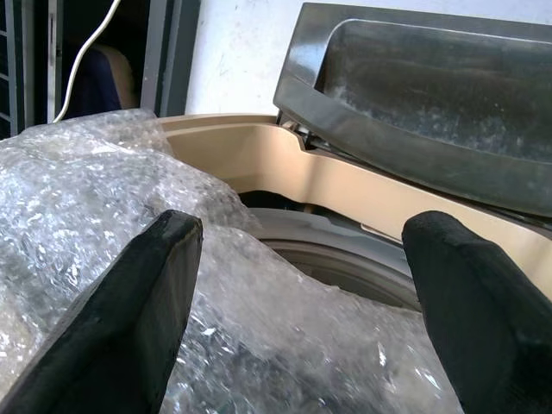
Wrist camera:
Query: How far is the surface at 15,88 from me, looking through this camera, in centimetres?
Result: 116 cm, roughly.
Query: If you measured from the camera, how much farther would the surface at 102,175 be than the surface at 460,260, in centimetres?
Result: The surface at 102,175 is farther by 10 cm.
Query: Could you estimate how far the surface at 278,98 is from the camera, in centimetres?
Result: It's roughly 47 cm from the lens.
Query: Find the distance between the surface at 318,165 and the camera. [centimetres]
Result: Roughly 45 cm from the viewpoint.
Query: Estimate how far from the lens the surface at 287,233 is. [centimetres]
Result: It's roughly 49 cm from the lens.
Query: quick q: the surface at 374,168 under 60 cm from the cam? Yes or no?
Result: Yes
